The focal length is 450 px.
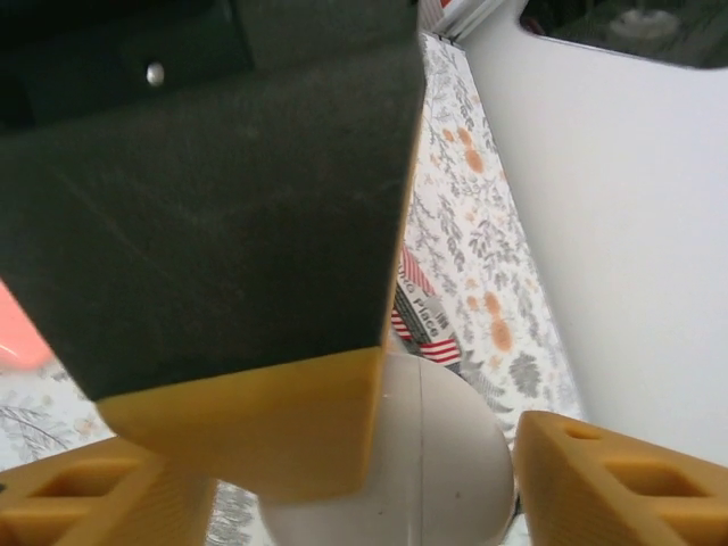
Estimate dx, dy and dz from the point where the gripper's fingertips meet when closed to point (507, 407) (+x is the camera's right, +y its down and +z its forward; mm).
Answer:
(166, 124, 427)

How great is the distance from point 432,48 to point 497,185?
0.799 ft

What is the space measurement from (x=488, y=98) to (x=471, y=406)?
815 millimetres

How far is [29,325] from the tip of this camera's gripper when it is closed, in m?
0.268

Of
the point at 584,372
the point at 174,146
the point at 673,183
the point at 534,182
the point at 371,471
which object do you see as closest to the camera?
the point at 174,146

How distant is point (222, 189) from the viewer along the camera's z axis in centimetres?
4.6

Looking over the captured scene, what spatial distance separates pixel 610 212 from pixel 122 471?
69.6cm

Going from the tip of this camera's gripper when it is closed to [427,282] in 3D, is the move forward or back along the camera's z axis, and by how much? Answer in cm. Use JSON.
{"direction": "forward", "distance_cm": 38.1}

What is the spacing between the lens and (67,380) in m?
0.281

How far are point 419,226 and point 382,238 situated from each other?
49.6 centimetres

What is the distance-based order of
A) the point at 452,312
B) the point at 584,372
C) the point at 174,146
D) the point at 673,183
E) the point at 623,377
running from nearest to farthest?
the point at 174,146
the point at 452,312
the point at 673,183
the point at 623,377
the point at 584,372

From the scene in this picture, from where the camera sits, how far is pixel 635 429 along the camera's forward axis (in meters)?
0.610

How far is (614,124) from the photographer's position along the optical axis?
63.2cm

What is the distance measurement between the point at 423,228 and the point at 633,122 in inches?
13.55

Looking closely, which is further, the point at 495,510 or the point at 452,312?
the point at 452,312

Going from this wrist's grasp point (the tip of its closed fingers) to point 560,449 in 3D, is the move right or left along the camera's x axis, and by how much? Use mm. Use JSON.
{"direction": "right", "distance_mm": 32}

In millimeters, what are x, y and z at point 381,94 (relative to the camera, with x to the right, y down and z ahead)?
(2, -17, 44)

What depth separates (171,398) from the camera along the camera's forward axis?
53 mm

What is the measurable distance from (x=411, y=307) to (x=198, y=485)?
0.362 metres

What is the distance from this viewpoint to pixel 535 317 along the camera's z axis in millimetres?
618

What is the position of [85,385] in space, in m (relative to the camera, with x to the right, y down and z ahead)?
(-0.033, 0.013, 0.053)

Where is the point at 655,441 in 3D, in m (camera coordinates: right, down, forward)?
(0.387, 0.226, 0.590)

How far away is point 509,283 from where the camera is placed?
60.8 centimetres

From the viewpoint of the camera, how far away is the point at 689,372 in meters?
0.561

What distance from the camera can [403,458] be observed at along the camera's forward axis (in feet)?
0.245

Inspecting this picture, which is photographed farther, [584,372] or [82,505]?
[584,372]

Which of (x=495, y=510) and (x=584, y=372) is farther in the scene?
(x=584, y=372)
